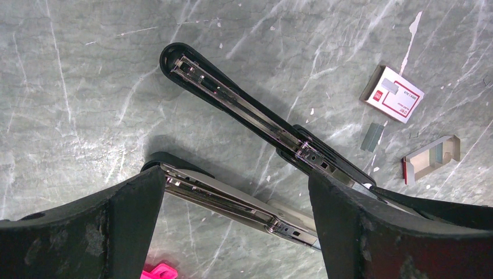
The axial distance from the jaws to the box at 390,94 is 12.3 cm.
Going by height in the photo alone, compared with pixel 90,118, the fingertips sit lower.
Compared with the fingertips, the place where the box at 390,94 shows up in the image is higher.
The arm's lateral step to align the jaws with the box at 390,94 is 15.7 cm to the right.
